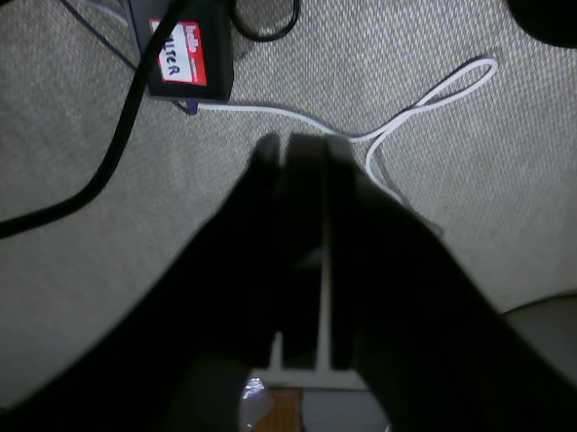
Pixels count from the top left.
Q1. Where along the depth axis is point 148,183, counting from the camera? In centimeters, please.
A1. Looking through the camera, point 148,183 is about 86.2 centimeters away.

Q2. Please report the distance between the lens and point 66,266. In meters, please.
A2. Point 66,266 lies at roughly 1.064 meters from the camera.

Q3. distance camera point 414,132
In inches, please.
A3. Point 414,132 is at a depth of 29.7 inches.

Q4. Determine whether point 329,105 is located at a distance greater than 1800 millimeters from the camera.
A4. No

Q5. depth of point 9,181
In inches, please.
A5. Along the camera's viewing axis, point 9,181 is 34.2 inches out.

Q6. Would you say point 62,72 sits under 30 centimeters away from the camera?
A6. No

